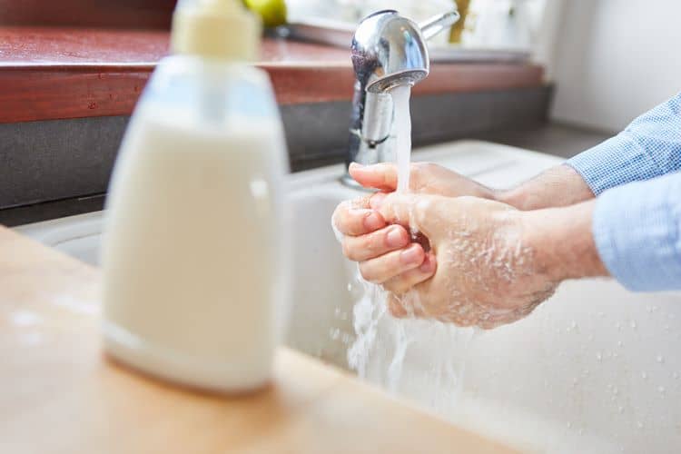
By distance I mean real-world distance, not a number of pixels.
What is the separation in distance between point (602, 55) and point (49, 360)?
4.87 ft

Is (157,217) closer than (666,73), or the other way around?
(157,217)

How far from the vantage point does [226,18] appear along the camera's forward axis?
301 mm

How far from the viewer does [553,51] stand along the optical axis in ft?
5.37

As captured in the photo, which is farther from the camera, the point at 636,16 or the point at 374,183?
the point at 636,16

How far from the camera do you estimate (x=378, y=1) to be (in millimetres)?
1439

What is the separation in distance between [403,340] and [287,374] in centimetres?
52

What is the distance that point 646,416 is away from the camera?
74cm

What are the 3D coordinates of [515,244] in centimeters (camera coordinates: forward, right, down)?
(56, 13, 1)

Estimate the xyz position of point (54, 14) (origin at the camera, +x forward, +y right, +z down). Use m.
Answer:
(1.04, -0.40, -0.30)

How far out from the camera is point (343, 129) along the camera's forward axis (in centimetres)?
103

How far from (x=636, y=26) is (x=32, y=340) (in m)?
1.46

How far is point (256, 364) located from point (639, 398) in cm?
55

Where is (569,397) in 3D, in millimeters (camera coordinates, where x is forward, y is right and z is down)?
(784, 242, 180)

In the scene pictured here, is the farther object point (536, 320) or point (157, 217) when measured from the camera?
point (536, 320)

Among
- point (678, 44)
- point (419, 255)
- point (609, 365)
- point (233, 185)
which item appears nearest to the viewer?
point (233, 185)

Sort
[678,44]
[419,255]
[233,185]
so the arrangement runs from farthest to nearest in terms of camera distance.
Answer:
[678,44] → [419,255] → [233,185]

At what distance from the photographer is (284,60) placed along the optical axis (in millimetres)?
941

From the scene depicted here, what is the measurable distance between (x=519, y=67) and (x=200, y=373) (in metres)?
1.29

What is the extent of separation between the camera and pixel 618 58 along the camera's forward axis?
5.09 feet

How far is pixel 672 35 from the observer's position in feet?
4.83

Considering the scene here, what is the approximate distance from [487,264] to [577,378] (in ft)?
0.88

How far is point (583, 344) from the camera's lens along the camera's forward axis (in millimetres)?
785
